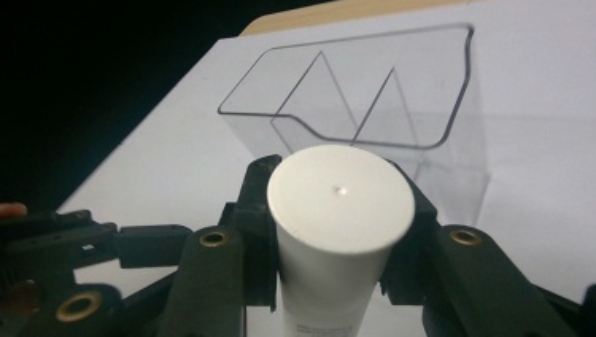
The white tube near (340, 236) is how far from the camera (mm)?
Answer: Approximately 68 mm
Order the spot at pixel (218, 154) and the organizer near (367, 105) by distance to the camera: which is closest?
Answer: The organizer near (367, 105)
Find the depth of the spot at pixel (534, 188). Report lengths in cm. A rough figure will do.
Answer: Approximately 20 cm
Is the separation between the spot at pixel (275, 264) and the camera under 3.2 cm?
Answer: No
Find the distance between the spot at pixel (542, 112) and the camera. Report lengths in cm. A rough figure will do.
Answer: Approximately 23 cm
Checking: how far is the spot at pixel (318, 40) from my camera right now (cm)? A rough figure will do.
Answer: Approximately 43 cm
